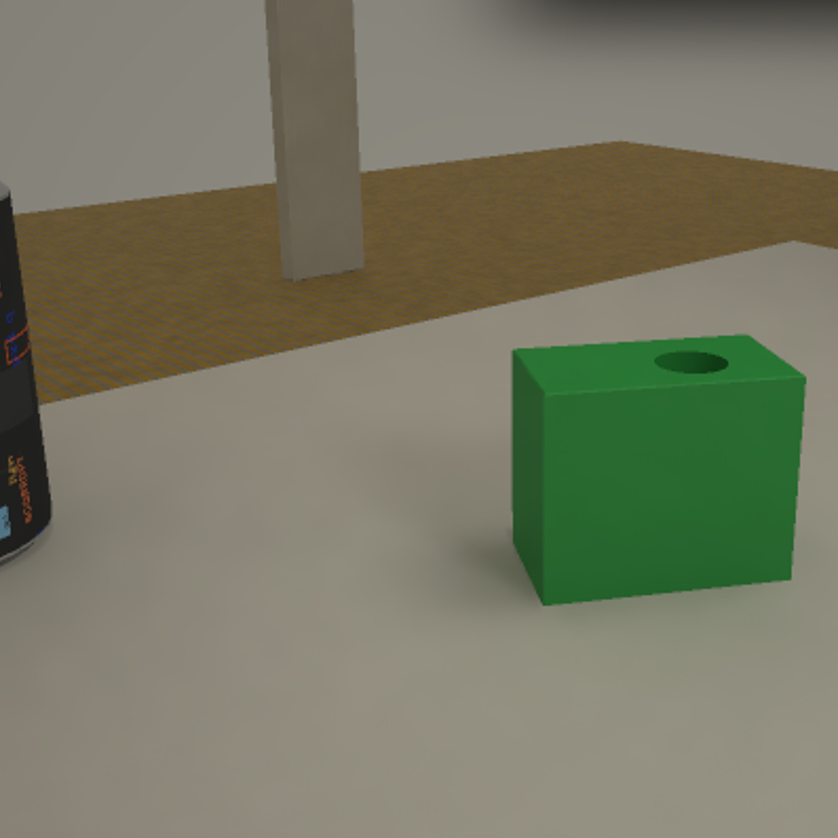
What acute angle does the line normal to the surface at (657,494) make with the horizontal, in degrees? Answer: 0°.
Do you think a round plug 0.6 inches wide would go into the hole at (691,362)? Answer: Yes.
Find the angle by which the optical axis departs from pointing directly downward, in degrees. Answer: 70°.
